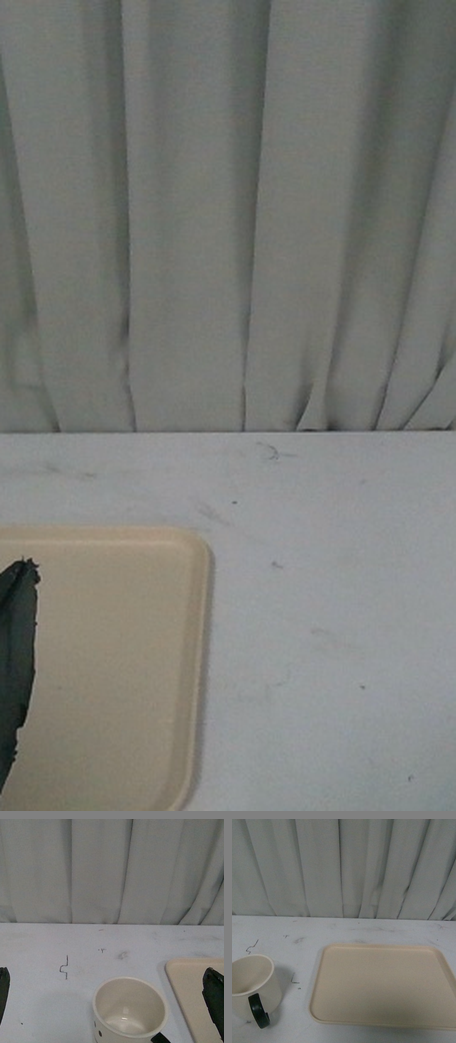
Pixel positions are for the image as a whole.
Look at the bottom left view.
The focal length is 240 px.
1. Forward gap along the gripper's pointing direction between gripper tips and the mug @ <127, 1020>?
16.9 centimeters
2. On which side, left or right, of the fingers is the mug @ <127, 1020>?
Right
